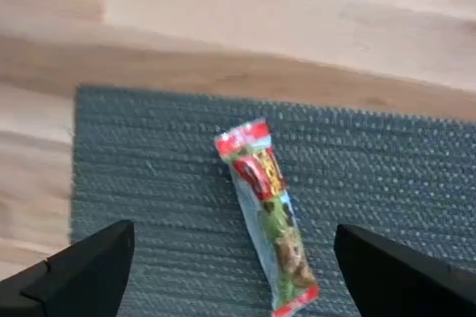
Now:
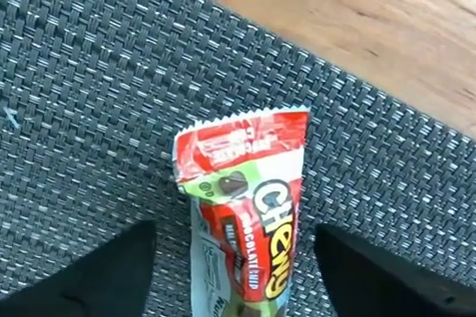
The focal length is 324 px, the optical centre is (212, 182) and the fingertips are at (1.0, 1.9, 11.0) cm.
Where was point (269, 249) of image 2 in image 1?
[266, 174]
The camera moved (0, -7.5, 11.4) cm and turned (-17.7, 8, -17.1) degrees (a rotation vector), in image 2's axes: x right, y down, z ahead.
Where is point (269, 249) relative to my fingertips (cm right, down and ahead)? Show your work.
In image 1: (266, 174)
Lens distortion: small
Without the rotation = (266, 174) rotated by (17.7, -8, 17.1) degrees = (237, 82)
Disparity in y = 82 - 249 = -167 px
Pixels from centre = 82 - 182 = -100 px
Depth = (focal length * move down - pixels from centre * move ahead) / disparity = (324 * (-7.5) - (-100) * 11.4) / (-167) = (-2430 - (-1140)) / (-167) = -1290 / (-167) = 7.7 cm
Right of the camera = (x - centre x) * depth / focal length = (269 - 212) * 7.7 / 324 = 1.4 cm
Down from the camera = (y - centre y) * depth / focal length = (249 - 182) * 7.7 / 324 = 1.6 cm
Offset = (right, down, depth) - fingertips = (1.4, 1.6, 7.7) - (1.0, 1.9, 11.0) = (0.4, -0.3, -3.3) cm
Between the fingers? maybe
